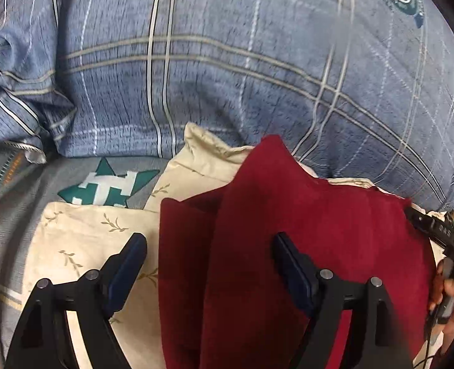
### does the big blue plaid quilt at pixel (218, 73) exceed 0.3 m in distance from the camera
Reply YES or NO.
NO

### How much distance lies between the dark red garment at pixel (280, 227) and the big blue plaid quilt at pixel (218, 73), point to point?
0.117 m

### Pick the nearer of the green star logo at pixel (109, 189) and the dark red garment at pixel (280, 227).
the dark red garment

### Kindly provide the distance between point (237, 278) and the green star logo at pixel (109, 189).
0.133 m

### Tell me how far into the scene point (356, 265) sits, measured from the camera.
0.115 m

